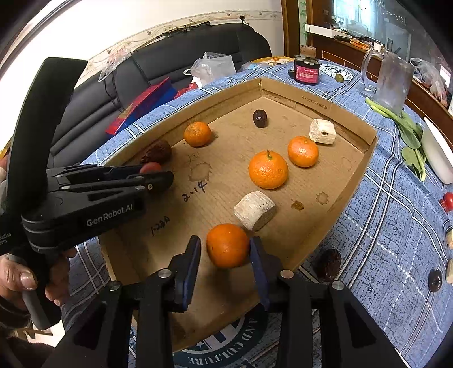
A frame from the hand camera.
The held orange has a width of 2.8 centimetres.
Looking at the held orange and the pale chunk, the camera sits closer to the held orange.
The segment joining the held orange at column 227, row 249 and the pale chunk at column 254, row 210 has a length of 3.9 centimetres.
